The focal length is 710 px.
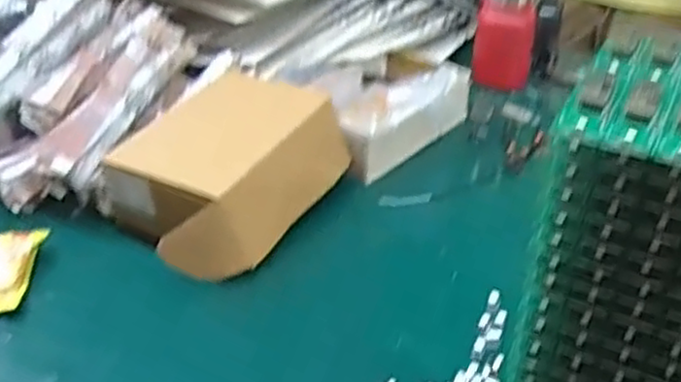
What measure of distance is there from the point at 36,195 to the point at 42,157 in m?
0.05

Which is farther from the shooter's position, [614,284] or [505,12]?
[505,12]

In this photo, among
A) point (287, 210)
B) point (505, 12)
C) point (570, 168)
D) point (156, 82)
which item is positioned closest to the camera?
point (570, 168)

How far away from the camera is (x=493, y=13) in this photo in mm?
1022

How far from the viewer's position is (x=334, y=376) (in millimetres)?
629

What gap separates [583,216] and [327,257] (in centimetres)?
45.1

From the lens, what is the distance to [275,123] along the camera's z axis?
87.0cm

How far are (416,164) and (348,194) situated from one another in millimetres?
120

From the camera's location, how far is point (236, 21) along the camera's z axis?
0.98 meters

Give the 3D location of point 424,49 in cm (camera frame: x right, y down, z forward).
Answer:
(13.0, -22.0, 110.0)

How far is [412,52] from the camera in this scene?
1091 millimetres

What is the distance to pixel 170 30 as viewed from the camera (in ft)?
3.10

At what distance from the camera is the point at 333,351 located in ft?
2.17

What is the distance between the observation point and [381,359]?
66.7 centimetres

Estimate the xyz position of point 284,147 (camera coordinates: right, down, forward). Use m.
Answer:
(-0.057, -0.044, 0.718)

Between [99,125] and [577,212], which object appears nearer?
[577,212]

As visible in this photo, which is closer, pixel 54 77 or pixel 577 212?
pixel 577 212

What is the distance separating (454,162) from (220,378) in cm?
43.8

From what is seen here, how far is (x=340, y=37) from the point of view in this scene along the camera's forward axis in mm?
1087

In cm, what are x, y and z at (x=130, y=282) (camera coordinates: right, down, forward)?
(-20.7, 9.1, 71.4)

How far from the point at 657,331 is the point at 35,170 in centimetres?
67.0

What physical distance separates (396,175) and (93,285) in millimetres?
376

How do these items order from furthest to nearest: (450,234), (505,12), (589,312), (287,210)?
1. (505,12)
2. (450,234)
3. (287,210)
4. (589,312)
